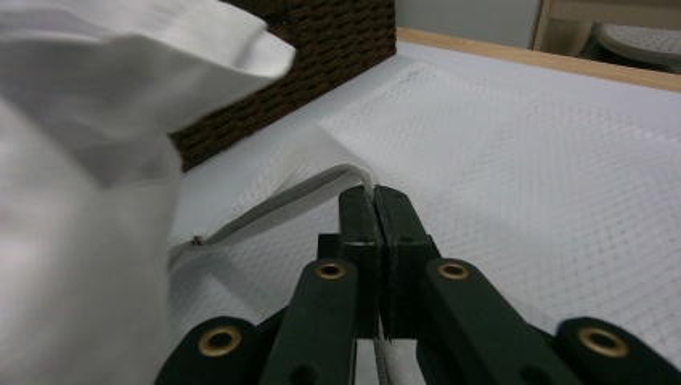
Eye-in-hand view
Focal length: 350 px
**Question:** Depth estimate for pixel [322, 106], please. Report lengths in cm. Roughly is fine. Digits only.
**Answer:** 34

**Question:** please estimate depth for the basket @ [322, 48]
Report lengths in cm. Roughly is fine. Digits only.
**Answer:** 34

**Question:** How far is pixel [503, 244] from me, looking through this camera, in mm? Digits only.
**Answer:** 195

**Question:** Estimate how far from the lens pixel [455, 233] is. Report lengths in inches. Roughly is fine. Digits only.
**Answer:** 8

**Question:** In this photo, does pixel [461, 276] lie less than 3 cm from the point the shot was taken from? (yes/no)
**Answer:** No.

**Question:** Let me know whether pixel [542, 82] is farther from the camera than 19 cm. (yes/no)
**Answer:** Yes.

